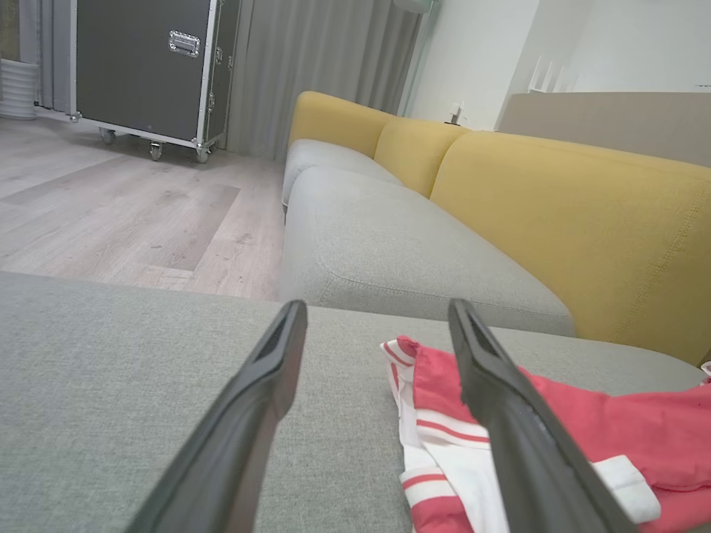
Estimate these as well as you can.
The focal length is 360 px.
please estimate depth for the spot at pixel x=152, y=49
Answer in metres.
2.054 m
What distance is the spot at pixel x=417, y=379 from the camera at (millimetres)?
228 mm
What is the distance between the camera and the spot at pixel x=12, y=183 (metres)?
1.419 m
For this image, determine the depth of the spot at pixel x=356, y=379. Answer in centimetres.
27.5 cm
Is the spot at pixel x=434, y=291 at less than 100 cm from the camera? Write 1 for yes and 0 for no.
1
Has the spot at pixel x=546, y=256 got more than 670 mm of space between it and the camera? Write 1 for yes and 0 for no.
1
